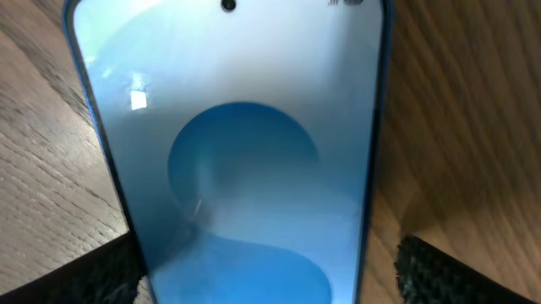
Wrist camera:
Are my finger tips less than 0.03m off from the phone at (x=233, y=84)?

no

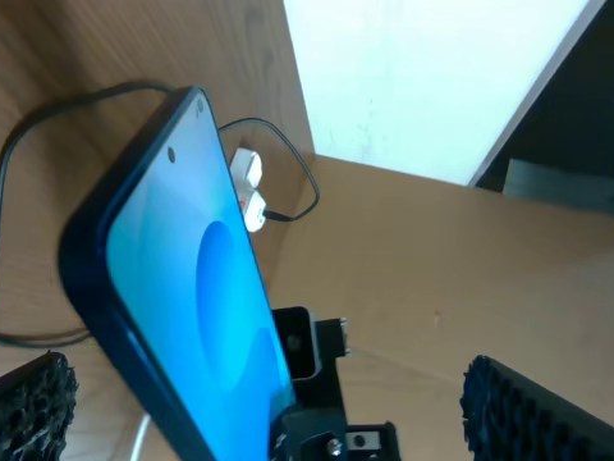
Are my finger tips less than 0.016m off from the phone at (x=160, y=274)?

no

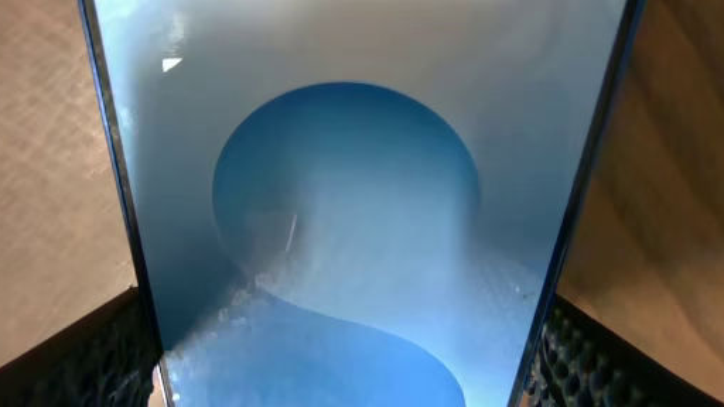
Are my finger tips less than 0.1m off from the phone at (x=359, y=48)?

yes

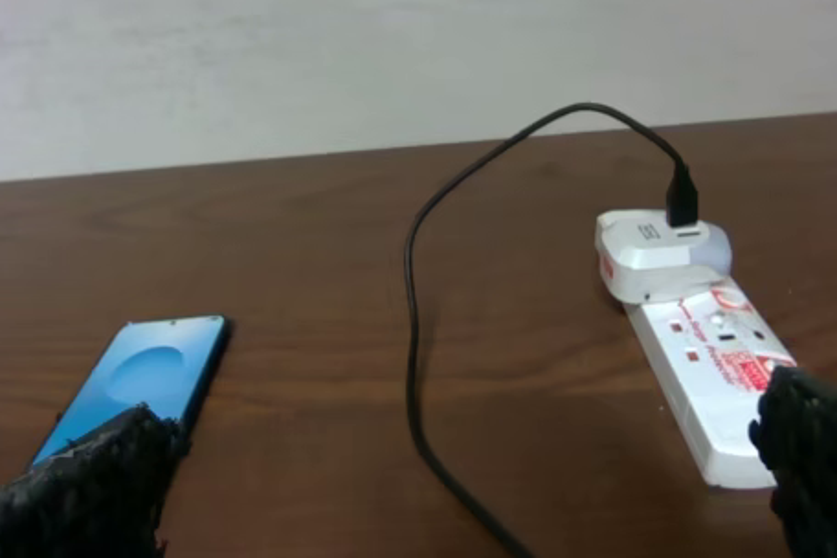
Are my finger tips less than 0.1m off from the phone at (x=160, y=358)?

no

